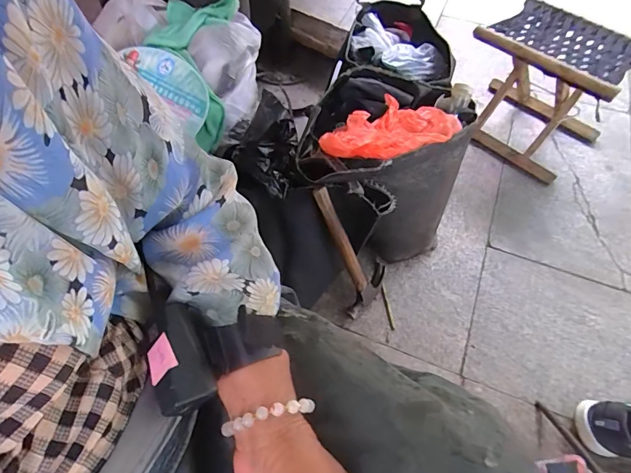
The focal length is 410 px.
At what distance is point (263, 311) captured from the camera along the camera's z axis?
29.9 cm

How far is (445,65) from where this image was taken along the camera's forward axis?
102.6 centimetres

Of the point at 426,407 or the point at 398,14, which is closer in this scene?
the point at 426,407

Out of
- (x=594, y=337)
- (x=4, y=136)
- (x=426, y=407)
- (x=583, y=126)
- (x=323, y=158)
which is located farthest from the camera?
(x=583, y=126)

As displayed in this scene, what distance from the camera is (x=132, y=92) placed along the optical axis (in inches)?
9.70

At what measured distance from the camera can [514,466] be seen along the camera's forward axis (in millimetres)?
287

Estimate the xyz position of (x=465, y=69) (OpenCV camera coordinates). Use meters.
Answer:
(0.564, -0.629, 1.551)

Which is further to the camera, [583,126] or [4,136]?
[583,126]

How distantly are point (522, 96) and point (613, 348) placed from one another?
75.9 centimetres

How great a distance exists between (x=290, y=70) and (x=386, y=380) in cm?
125.8

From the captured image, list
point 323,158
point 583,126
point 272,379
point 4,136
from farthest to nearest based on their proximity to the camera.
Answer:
point 583,126
point 323,158
point 272,379
point 4,136

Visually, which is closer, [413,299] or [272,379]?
[272,379]

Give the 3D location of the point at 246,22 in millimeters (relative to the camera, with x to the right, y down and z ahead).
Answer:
(-139, -429, 816)

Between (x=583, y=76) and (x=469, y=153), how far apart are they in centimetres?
31.3

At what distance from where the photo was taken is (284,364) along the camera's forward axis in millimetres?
294

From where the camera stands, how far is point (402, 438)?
0.28 m

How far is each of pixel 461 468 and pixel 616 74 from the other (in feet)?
2.93

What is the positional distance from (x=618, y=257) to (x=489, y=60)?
2.803ft

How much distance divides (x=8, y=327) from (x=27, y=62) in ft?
0.39

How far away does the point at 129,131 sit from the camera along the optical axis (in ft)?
0.80

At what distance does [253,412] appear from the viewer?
26.8 centimetres

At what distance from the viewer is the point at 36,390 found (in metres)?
0.21

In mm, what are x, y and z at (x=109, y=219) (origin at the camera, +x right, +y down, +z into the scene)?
(-115, -10, 226)
